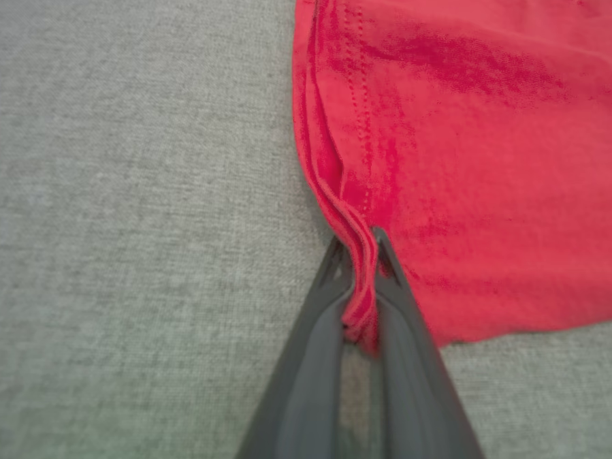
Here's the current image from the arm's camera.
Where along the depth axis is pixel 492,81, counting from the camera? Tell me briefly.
In this image, the depth of pixel 492,81 is roughly 12.1 cm.

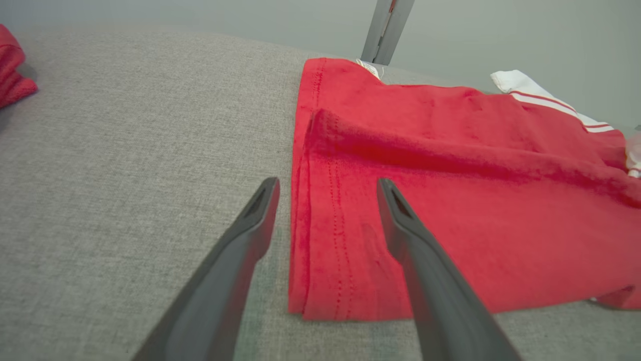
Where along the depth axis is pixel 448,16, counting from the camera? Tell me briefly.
In this image, the depth of pixel 448,16 is roughly 52.8 cm.

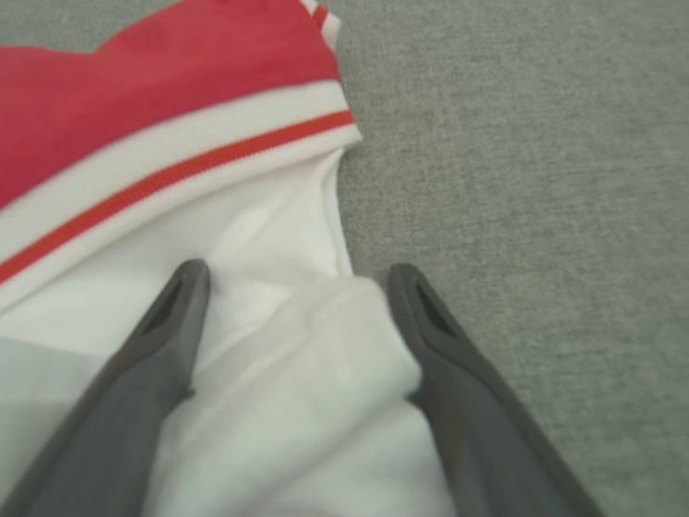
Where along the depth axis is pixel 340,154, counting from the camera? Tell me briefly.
In this image, the depth of pixel 340,154 is roughly 11.1 cm.

